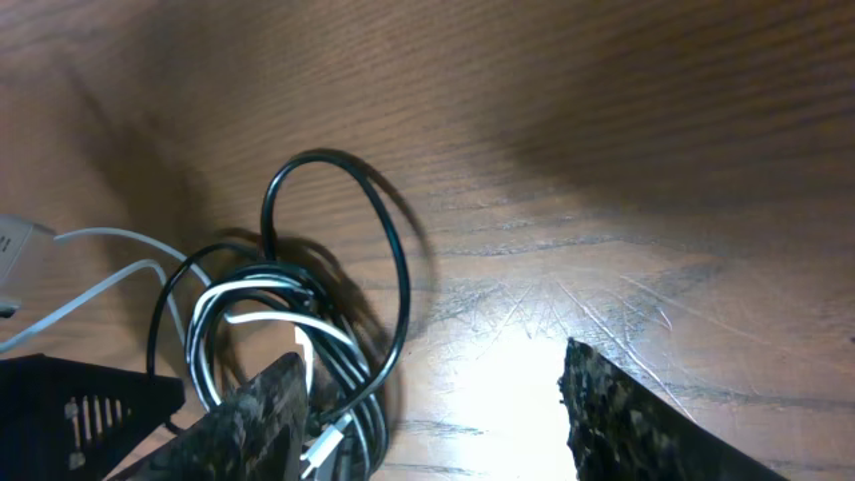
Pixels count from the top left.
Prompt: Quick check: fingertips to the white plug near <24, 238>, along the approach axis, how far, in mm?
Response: 94 mm

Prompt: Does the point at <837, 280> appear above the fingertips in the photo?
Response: Yes

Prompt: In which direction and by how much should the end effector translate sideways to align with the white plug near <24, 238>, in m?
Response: Left: 0.171 m

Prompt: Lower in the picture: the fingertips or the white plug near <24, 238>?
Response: The fingertips

